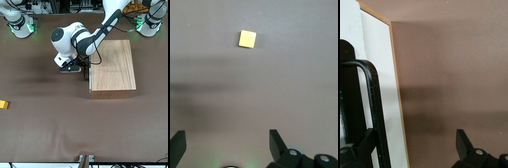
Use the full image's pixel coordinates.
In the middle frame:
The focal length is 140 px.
the yellow block seen at (248, 39) measured width: 5.4 centimetres
sensor-to-yellow block seen at (248, 39) distance: 47.0 centimetres
